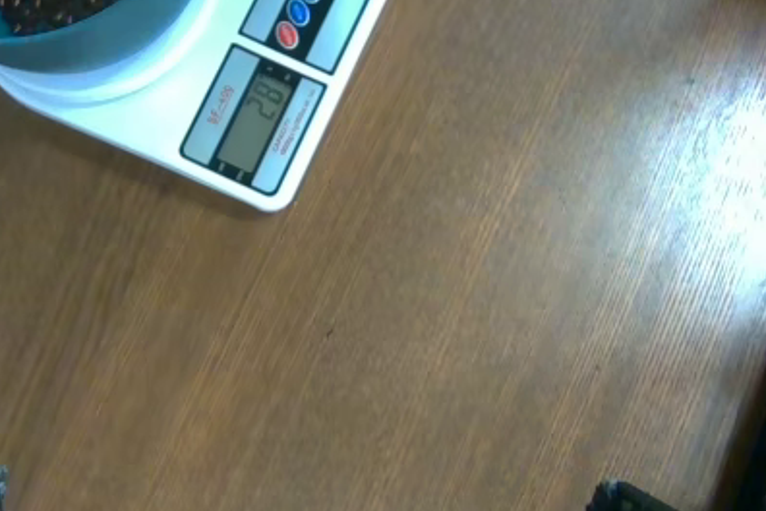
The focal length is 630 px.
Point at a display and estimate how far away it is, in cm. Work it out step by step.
Position in the image: (254, 124)
Opposite edges: (235, 165), (276, 79)
Size in the image = sqrt((276 - 235)^2 + (165 - 79)^2) = 95 px
True size: about 5.1 cm
Distance from the camera = focal length * true size / size in the image = 630 * 5.1 / 95 = 33.8 cm
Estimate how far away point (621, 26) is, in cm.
34.3
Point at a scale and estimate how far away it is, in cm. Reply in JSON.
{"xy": [215, 103], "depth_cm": 33.0}
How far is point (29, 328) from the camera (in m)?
0.340
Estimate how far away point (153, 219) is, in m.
0.345
